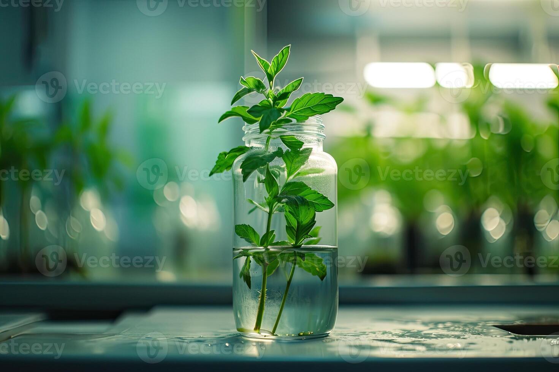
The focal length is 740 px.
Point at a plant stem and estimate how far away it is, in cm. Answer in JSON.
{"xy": [264, 278], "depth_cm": 54.2}
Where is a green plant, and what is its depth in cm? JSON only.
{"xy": [286, 193], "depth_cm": 53.4}
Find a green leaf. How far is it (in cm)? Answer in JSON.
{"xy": [312, 105], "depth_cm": 55.0}
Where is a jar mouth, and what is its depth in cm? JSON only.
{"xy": [288, 129], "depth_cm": 57.4}
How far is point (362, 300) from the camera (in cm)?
85.8
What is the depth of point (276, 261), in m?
0.538
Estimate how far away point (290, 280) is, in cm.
54.3
